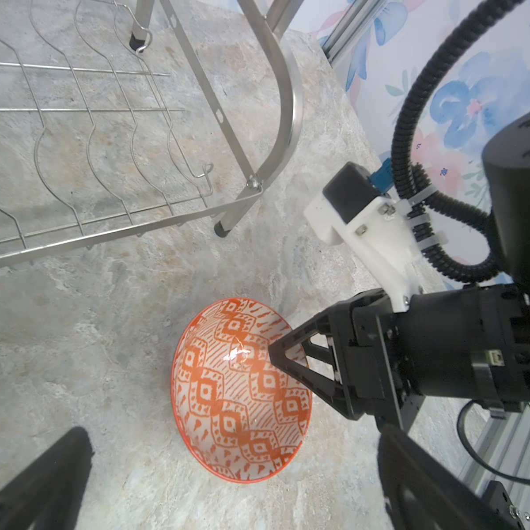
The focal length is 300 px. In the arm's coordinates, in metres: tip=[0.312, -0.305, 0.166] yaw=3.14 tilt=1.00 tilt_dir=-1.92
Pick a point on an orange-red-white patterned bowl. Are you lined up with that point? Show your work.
Orange-red-white patterned bowl: at (240, 394)
Spot straight below the gripper: (132, 433)
Gap right in the picture ≈ 0.080 m
Gap up in the picture ≈ 0.026 m
Picture right, in the arm's axes = (cos(yaw), sin(yaw)) = (cos(3.14), sin(3.14)) = (-1.000, 0.002)
Picture up, in the arm's axes = (-sin(yaw), cos(yaw)) = (-0.002, -1.000)
Move = gap right × picture right + gap up × picture up = 0.080 × (-1.000, 0.002) + 0.026 × (-0.002, -1.000) = (-0.080, -0.026) m
Goal = tip + move = (0.312, -0.305) + (-0.080, -0.026) = (0.232, -0.331) m
Distance to move = √((-0.080)² + (-0.026)²) = 0.084 m
Lined up (within 0.02 m)? 0.084 ≥ 0.02, so no
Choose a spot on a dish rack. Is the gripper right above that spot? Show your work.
Dish rack: at (286, 115)
Spot straight below the gripper: (132, 433)
Gap right in the picture ≈ 0.052 m
Gap up in the picture ≈ 0.187 m
Picture right, in the arm's axes = (cos(yaw), sin(yaw)) = (cos(3.14), sin(3.14)) = (-1.000, 0.002)
Picture up, in the arm's axes = (-sin(yaw), cos(yaw)) = (-0.002, -1.000)
Move = gap right × picture right + gap up × picture up = 0.052 × (-1.000, 0.002) + 0.187 × (-0.002, -1.000) = (-0.052, -0.187) m
Goal = tip + move = (0.312, -0.305) + (-0.052, -0.187) = (0.260, -0.492) m
Distance to move = √((-0.052)² + (-0.187)²) = 0.194 m
Lined up (within 0.02 m)? 0.194 ≥ 0.02, so no
